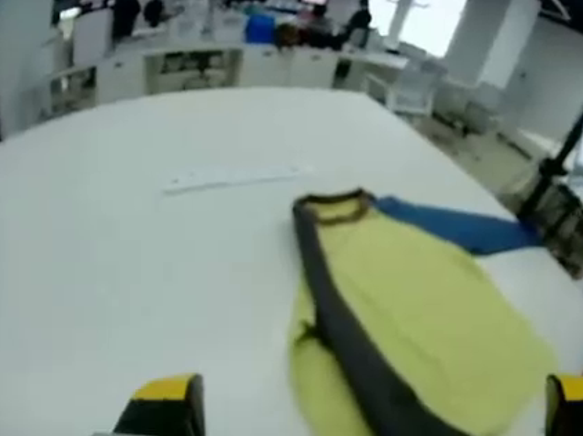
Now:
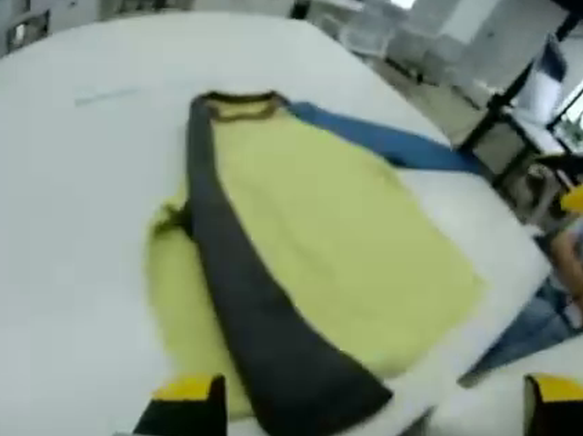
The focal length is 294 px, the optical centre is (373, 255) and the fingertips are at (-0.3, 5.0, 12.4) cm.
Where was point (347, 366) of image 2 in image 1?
out of view
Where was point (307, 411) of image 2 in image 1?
out of view
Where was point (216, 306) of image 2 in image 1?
[360, 405]
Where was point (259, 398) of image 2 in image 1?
out of view
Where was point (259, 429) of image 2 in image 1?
out of view
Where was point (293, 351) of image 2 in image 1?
[417, 428]
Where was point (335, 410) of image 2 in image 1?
out of view
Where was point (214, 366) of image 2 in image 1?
out of view
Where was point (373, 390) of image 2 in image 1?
out of view
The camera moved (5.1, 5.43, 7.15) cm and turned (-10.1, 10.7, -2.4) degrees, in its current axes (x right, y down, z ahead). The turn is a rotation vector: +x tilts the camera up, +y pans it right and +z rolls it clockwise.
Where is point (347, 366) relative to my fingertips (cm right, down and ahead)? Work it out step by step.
In image 1: out of view, so can't triangulate
Depth by eye ≈ 22.0 cm
Right of the camera ≈ -2.0 cm
Down from the camera ≈ 8.8 cm
Offset = (right, down, depth) − fingertips = (-2.0, 8.8, 22.0) − (-0.3, 5.0, 12.4) = (-1.7, 3.8, 9.6) cm
Between the fingers? no
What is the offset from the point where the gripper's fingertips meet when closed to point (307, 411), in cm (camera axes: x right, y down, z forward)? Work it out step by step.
In image 1: out of view, so can't triangulate
Depth by eye ≈ 18.3 cm
Right of the camera ≈ -4.7 cm
Down from the camera ≈ 11.1 cm
Offset = (right, down, depth) − fingertips = (-4.7, 11.1, 18.3) − (-0.3, 5.0, 12.4) = (-4.4, 6.1, 5.9) cm
Between the fingers? no
